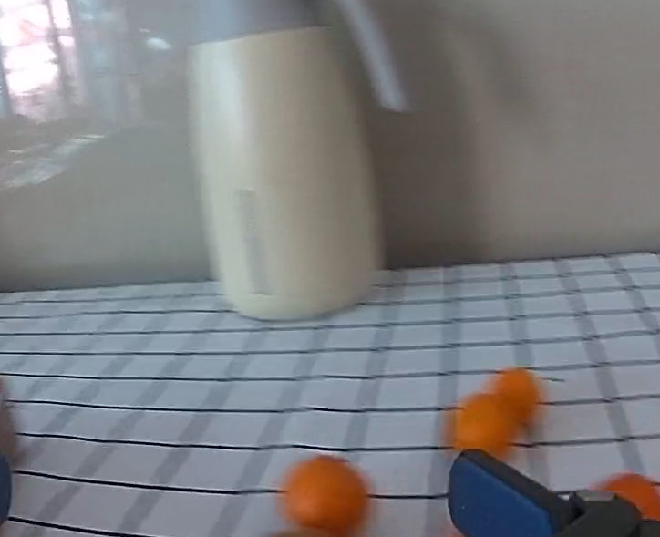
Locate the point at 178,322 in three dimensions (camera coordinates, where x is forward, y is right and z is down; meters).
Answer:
(0.550, -0.124, 0.044)

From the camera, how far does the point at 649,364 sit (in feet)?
1.263

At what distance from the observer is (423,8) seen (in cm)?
56.8

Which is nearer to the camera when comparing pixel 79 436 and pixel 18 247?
pixel 79 436

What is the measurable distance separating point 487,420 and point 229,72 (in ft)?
1.020

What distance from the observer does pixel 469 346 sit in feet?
1.461

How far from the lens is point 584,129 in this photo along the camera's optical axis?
0.571 metres

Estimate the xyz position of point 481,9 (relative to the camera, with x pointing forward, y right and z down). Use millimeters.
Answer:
(559, 138, -225)

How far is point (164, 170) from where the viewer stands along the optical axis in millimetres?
658

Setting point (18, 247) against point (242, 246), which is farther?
point (18, 247)

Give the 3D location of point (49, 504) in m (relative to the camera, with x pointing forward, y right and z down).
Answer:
(0.318, -0.144, 0.124)

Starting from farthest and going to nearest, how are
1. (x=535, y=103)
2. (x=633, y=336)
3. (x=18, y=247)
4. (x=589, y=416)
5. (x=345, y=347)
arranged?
1. (x=18, y=247)
2. (x=535, y=103)
3. (x=345, y=347)
4. (x=633, y=336)
5. (x=589, y=416)

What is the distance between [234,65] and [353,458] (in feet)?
0.957

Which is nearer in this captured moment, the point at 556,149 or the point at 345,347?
the point at 345,347

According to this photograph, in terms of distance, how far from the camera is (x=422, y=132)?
0.600 m

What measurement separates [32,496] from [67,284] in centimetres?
43.0

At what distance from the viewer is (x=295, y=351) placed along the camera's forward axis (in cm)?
47.3

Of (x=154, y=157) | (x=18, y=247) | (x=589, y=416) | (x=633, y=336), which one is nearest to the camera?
(x=589, y=416)

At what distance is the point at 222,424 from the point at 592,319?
0.263 meters

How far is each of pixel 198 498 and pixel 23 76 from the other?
536 mm

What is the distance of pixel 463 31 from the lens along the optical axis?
22.33 inches

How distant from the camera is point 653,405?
34.2 cm

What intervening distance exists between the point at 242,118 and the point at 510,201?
25.9 centimetres
